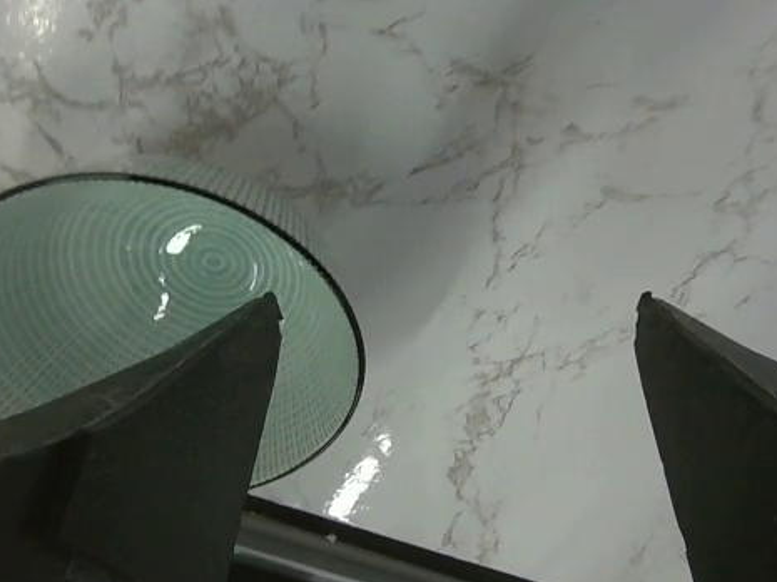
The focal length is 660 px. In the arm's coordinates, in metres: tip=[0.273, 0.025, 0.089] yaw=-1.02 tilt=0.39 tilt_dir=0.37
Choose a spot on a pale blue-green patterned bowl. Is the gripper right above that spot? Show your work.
Pale blue-green patterned bowl: at (77, 275)
Where the gripper would land: (438, 181)
Error right in the image ~ -0.109 m
Error up in the image ~ -0.014 m
Image right, in the arm's axes = (cos(yaw), sin(yaw)) = (cos(-1.02), sin(-1.02)) = (0.523, -0.852)
Image up, in the arm's axes = (-sin(yaw), cos(yaw)) = (0.852, 0.523)
Move = error right * image right + error up * image up = -0.109 * (0.523, -0.852) + (-0.014) * (0.852, 0.523) = (-0.069, 0.086) m
Target = tip + move = (0.273, 0.025) + (-0.069, 0.086) = (0.204, 0.111) m
Distance to move = sqrt((-0.069)**2 + 0.086**2) = 0.110 m
Lined up (within 0.02 m)? 0.110 >= 0.02, so no
